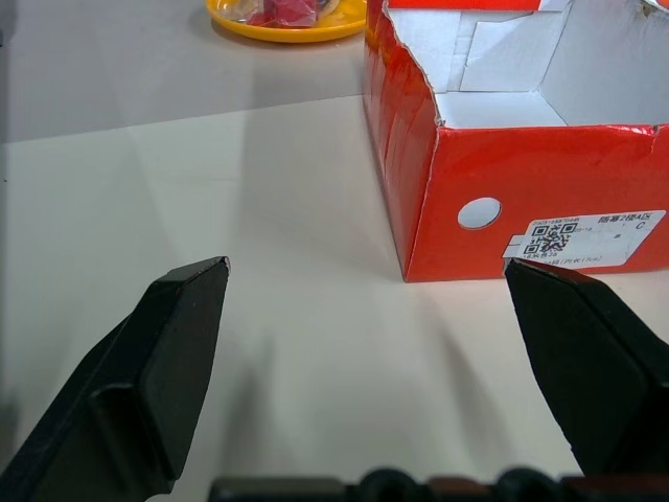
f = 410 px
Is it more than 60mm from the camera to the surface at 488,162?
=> yep
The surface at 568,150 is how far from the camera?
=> 143mm
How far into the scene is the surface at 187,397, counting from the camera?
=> 74mm
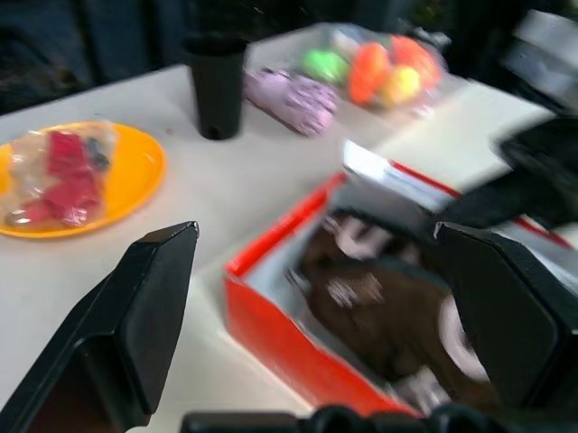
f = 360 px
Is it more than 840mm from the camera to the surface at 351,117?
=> nope
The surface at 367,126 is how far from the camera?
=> 492mm
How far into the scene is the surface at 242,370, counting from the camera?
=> 247mm
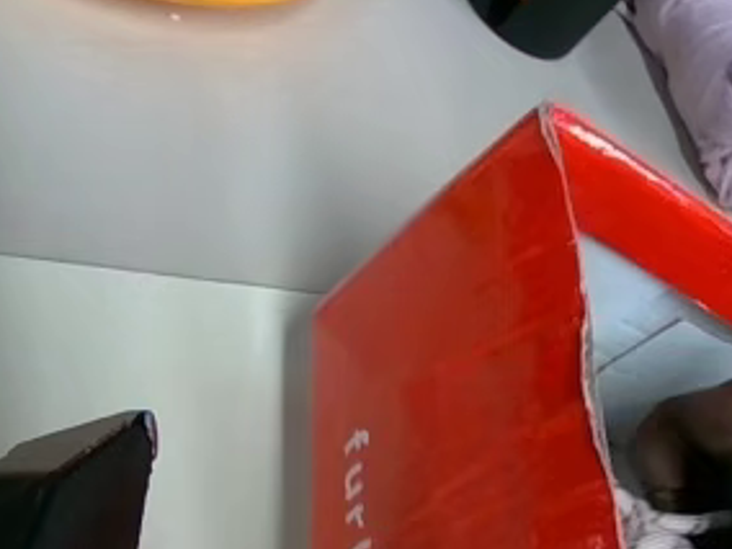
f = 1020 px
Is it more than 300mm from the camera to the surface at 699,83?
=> yep
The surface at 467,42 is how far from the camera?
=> 384mm
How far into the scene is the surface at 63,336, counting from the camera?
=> 226mm
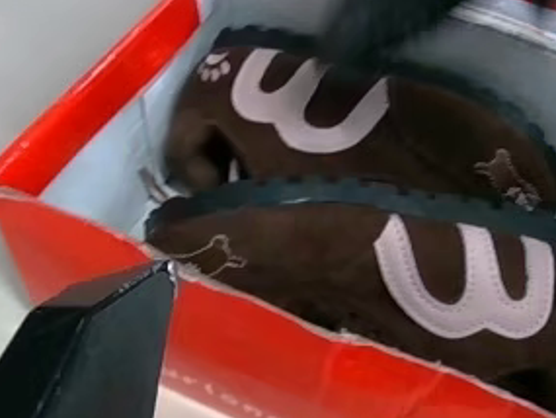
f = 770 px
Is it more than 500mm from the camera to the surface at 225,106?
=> nope
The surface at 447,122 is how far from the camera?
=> 251mm
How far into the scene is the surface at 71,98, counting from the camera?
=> 237mm
